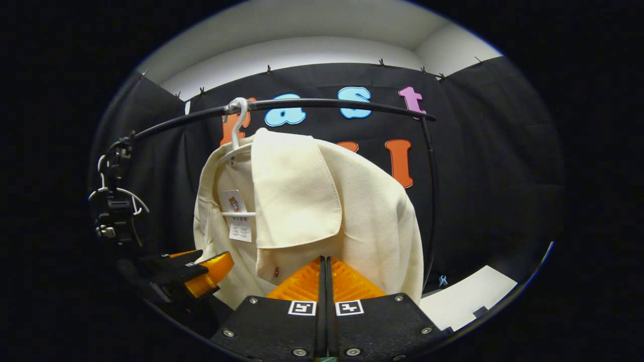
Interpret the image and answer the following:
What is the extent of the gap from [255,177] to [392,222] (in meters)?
0.13

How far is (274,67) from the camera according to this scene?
824 mm

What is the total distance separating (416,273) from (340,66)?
1.24 metres

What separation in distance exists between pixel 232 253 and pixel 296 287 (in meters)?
0.20

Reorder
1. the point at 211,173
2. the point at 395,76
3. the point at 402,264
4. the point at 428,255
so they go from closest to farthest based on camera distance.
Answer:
the point at 402,264, the point at 211,173, the point at 428,255, the point at 395,76

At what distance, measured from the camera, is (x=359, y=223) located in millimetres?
130

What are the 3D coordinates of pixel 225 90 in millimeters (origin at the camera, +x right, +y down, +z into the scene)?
(-708, -787, 817)

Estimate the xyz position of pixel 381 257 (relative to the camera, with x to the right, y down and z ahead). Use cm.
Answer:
(4.9, 6.9, 11.6)

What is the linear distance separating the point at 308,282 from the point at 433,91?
138.0 cm

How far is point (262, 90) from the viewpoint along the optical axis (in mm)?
830

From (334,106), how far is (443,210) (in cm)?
104.8

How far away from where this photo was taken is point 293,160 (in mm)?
148

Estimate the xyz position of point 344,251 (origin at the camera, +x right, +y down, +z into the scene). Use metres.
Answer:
(0.020, 0.069, 0.136)

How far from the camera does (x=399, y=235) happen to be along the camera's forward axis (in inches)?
4.69

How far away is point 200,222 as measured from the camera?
0.682 ft

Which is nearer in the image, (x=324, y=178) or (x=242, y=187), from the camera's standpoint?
(x=324, y=178)

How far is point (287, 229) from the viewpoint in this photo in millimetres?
127

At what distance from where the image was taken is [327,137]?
834 millimetres

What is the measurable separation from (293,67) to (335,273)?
4.089 ft

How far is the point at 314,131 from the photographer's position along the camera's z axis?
838mm

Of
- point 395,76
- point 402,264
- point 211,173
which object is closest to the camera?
point 402,264

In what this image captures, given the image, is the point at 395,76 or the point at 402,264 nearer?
the point at 402,264

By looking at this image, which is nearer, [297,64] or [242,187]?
[242,187]
